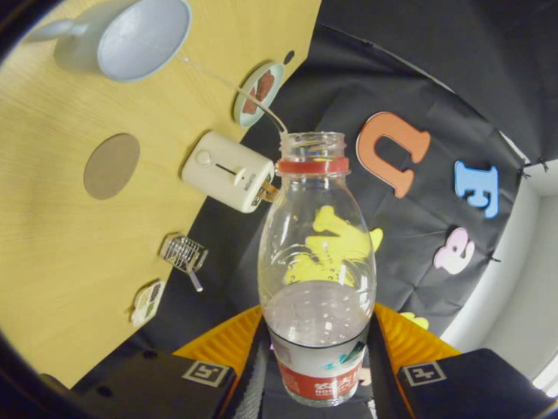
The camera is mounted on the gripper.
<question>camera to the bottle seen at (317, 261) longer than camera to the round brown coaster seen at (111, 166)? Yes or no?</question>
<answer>no</answer>
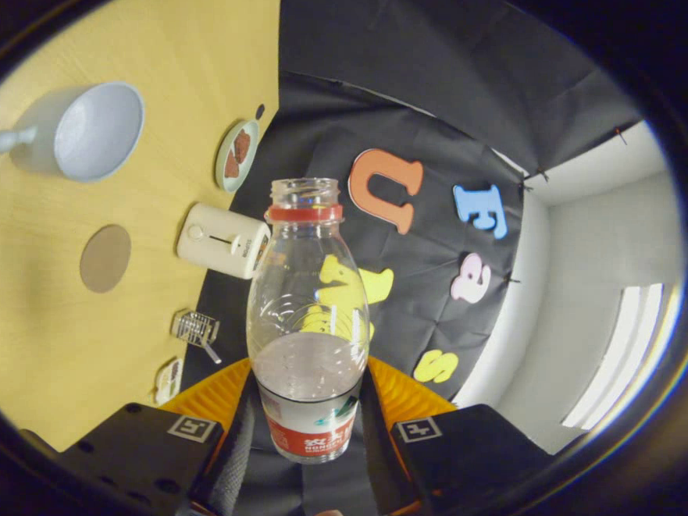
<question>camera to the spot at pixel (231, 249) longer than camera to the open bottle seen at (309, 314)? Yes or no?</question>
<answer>yes</answer>
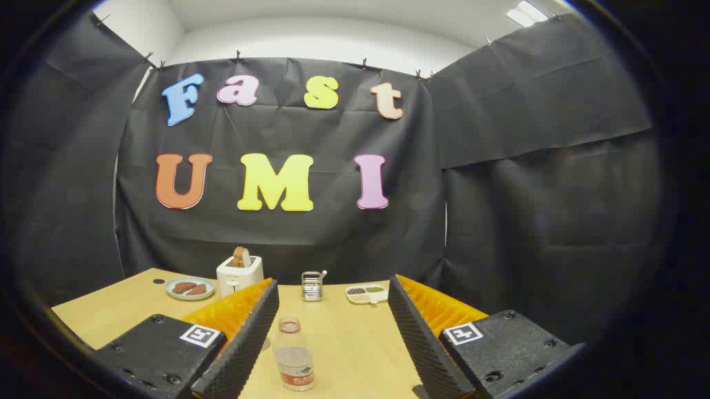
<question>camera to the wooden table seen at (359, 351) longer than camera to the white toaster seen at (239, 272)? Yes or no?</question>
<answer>no</answer>
